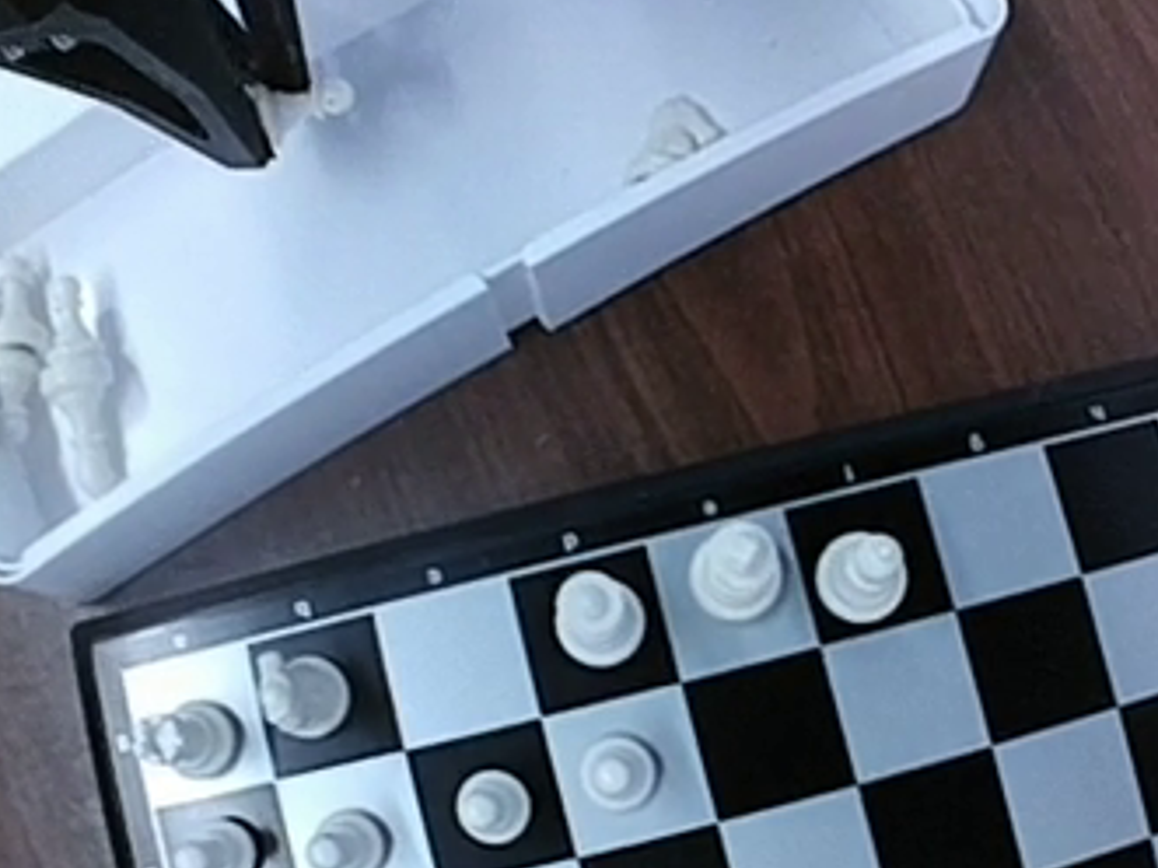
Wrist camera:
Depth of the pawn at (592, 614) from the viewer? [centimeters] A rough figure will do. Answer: 25cm.
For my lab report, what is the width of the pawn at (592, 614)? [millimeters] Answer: 19mm.
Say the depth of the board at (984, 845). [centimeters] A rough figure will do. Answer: 26cm.
